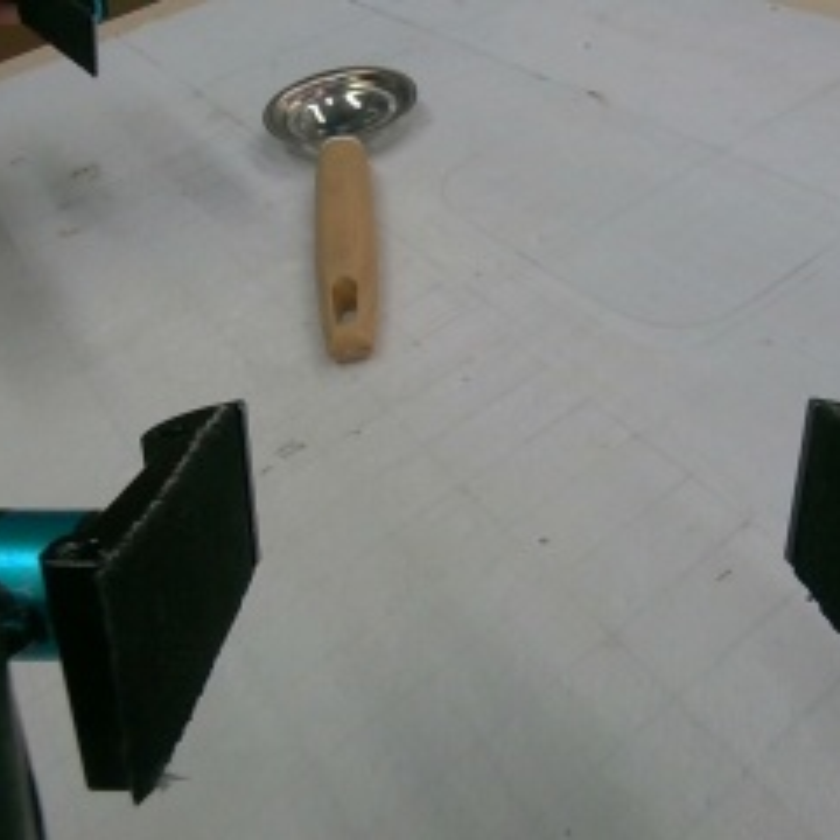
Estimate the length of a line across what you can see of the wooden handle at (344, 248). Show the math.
True size ≈ 2.2 cm
Edge pixels: (316, 248), (376, 248)
Apparent size = 376 − 316 = 60 px
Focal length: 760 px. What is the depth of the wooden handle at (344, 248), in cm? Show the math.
Distance = focal length × true size ÷ apparent size = 760 × 2.2 ÷ 60 = 27.9 cm
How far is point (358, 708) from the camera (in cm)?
17.5
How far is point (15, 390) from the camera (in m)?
0.273
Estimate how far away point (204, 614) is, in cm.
8.5
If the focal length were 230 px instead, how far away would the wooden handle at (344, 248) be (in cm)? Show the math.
Distance = focal length × true size ÷ apparent size = 230 × 2.2 ÷ 60 = 8.4 cm
